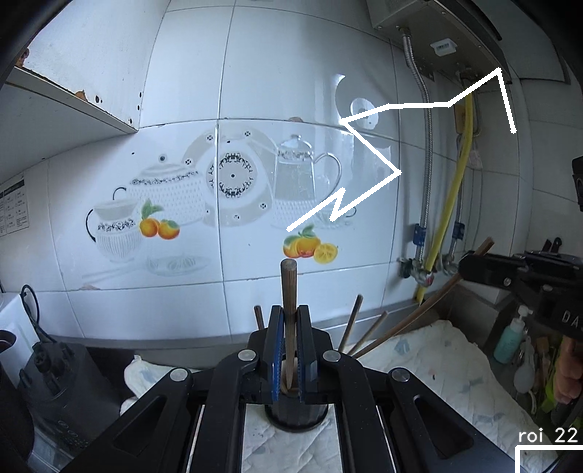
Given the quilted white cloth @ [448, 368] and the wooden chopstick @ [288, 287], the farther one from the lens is the quilted white cloth.
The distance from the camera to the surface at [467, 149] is 0.31 meters.
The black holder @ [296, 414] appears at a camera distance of 0.28 meters.
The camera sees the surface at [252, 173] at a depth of 0.31 meters.
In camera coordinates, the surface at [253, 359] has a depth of 0.08 meters.
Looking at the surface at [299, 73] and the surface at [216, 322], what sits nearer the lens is the surface at [299, 73].
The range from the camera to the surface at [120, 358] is 0.29 meters.
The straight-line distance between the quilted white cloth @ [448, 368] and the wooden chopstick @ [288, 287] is 0.52 meters.
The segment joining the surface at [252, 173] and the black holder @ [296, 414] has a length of 0.37 meters.
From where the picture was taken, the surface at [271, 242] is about 0.35 meters away.
